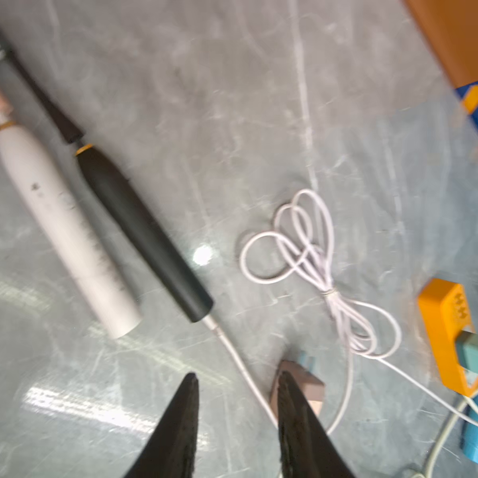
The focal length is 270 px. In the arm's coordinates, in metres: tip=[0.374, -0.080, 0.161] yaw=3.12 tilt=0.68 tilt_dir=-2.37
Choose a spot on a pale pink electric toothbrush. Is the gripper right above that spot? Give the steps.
Pale pink electric toothbrush: pixel (29, 165)
Going straight down, the gripper lands at: (157, 303)
Gap right in the picture ≈ -0.077 m
Gap up in the picture ≈ 0.088 m
Picture right, in the arm's axes = (cos(yaw), sin(yaw)) = (cos(3.12), sin(3.12)) = (-1.000, 0.022)
Picture up, in the arm's axes = (-sin(yaw), cos(yaw)) = (-0.022, -1.000)
Move = gap right × picture right + gap up × picture up = -0.077 × (-1.000, 0.022) + 0.088 × (-0.022, -1.000) = (0.075, -0.090) m
Goal = tip + move = (0.374, -0.080) + (0.075, -0.090) = (0.449, -0.170) m
Distance to move = √(0.075² + (-0.090)²) = 0.117 m
Lined up (within 0.02 m)? 0.117 ≥ 0.02, so no
